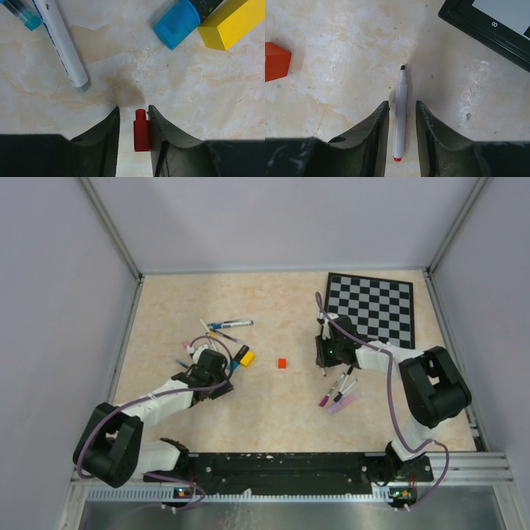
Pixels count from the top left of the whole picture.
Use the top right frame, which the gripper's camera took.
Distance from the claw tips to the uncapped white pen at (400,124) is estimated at 2.1cm.
